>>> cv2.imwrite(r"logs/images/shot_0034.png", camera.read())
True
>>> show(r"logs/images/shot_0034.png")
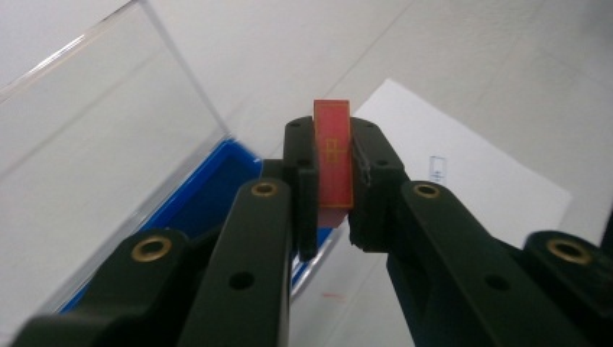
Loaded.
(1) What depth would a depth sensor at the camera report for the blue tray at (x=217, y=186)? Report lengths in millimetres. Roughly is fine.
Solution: Roughly 178 mm.
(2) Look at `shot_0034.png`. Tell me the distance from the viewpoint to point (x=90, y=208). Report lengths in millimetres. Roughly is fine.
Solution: It's roughly 180 mm from the lens.
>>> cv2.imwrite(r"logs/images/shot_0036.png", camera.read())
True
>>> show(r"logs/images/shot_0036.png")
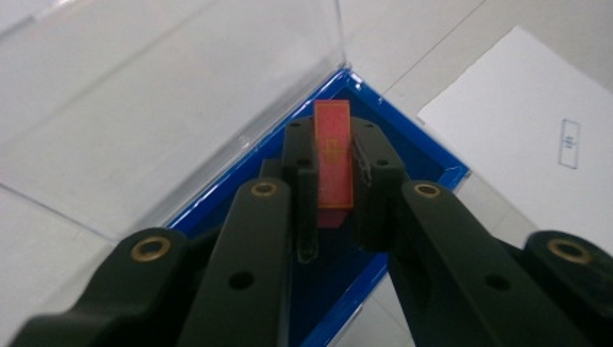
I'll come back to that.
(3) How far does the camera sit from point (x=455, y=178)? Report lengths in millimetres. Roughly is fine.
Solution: Its depth is about 150 mm.
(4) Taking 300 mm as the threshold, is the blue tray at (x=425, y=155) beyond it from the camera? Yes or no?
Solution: no
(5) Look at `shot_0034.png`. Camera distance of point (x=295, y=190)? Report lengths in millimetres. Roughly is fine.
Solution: I'd estimate 87 mm.
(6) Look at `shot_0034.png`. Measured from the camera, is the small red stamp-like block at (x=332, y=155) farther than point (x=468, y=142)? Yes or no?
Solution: no
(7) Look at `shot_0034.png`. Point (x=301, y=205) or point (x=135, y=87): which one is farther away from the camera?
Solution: I'd go with point (x=135, y=87).
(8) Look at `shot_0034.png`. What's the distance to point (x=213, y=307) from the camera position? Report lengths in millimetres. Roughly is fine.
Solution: Close to 49 mm.
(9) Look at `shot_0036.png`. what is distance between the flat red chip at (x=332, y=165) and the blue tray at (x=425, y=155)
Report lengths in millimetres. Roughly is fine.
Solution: Roughly 71 mm.
